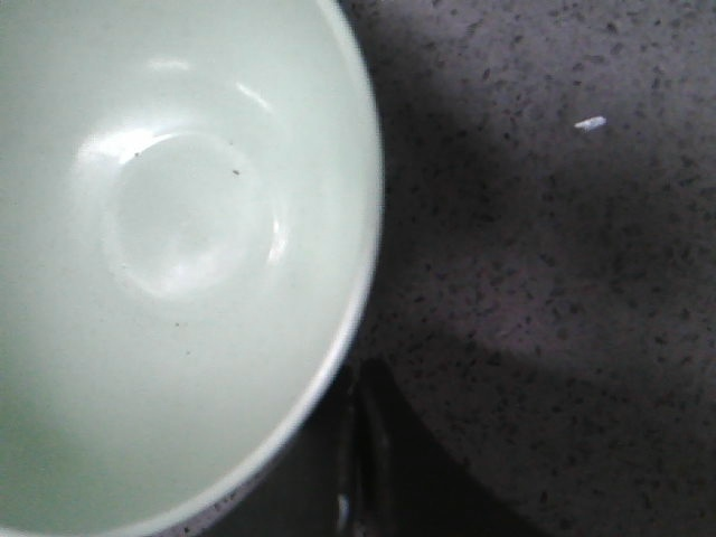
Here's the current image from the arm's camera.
Query: what is distance between the point at [74, 397] and the point at [374, 291]
I need it in m.
Result: 0.081
Query: I'm checking: the point at [290, 141] further than 0.07 meters from the camera? (Y/N)
Result: Y.
Query: From this vantage point, how far off is the point at [340, 215]? I need it in m.
Result: 0.124
Query: Which is closer to where the photo was taken from, the point at [328, 399] or the point at [74, 397]?
Result: point at [328, 399]
Query: How far is the point at [374, 291] from me, looking through this camera? I need it in m.
Result: 0.148
Query: How far are the point at [340, 215] and the point at [404, 137] from each other? I need it in m.
Result: 0.039
